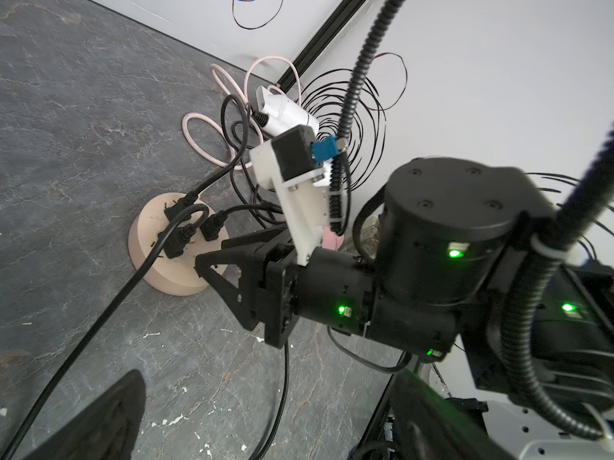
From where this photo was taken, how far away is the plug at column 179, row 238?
0.265 meters
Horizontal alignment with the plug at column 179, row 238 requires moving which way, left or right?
Left
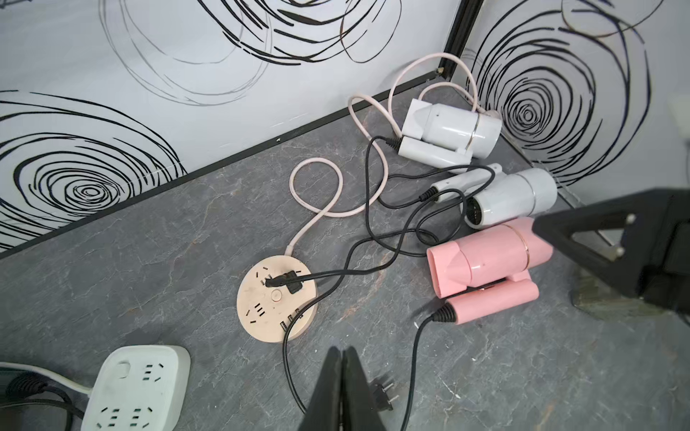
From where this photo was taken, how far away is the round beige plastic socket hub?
0.326 meters
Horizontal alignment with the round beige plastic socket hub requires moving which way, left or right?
Left
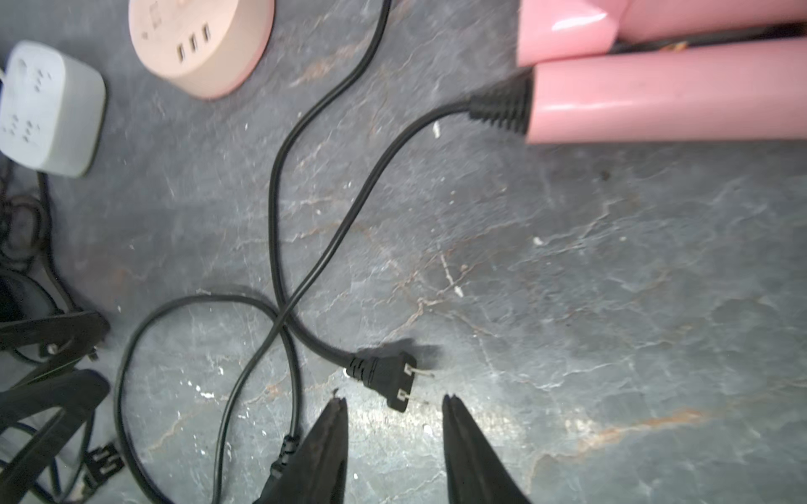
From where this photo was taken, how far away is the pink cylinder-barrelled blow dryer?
0.105 meters
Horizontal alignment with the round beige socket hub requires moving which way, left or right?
Left
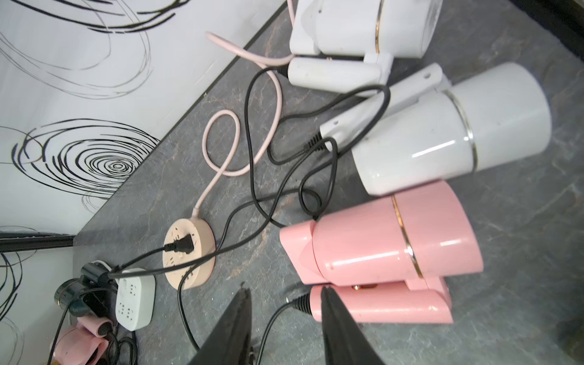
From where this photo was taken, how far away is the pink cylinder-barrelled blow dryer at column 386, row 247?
0.158 meters
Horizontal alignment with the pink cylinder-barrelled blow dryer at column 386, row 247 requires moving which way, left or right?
Right
